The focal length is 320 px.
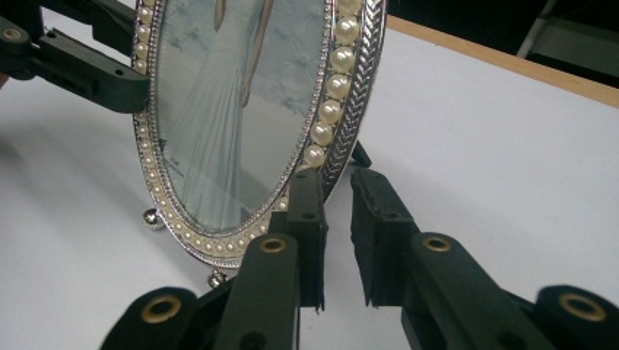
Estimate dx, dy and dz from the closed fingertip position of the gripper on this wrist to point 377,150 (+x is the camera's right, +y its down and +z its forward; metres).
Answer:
(0.041, -0.024, 0.120)

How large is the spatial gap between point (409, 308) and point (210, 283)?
10.2 cm

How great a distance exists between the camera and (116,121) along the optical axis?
235 mm

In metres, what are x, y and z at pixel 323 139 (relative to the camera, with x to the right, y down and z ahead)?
(0.004, -0.010, 0.091)

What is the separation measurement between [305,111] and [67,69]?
0.346 feet

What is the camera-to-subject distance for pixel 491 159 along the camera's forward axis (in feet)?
0.776

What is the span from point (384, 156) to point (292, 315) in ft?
0.629

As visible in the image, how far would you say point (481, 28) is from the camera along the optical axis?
1380mm

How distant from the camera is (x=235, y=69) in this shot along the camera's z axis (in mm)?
133

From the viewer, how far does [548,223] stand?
19.9 centimetres

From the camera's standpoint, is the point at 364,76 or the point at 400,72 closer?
the point at 364,76

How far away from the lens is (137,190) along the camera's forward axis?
19.3 cm

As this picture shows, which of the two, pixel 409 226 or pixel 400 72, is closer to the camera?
pixel 409 226

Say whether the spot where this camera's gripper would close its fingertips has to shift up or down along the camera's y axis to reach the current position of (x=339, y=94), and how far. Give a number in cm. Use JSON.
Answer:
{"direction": "up", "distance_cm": 2.9}

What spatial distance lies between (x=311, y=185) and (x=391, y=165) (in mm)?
150

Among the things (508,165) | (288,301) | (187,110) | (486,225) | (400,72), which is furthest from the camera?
(400,72)

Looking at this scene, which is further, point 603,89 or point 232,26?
point 603,89

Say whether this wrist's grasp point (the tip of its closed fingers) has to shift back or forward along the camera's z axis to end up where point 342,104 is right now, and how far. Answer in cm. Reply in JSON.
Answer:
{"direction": "back", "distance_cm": 2.4}

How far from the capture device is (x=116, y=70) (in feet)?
0.442

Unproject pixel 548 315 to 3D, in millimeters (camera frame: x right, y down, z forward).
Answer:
(39, 23, 51)

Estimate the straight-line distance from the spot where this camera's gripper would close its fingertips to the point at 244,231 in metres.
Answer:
0.038

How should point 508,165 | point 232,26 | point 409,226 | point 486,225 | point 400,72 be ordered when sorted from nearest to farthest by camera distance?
point 409,226 → point 232,26 → point 486,225 → point 508,165 → point 400,72

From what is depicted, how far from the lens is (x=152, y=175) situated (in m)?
0.163

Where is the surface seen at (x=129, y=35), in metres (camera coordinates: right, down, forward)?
(-0.093, -0.072, 0.163)

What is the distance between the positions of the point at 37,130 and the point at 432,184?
0.916ft

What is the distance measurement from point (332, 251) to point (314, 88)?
106mm

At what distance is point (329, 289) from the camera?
15.9 centimetres
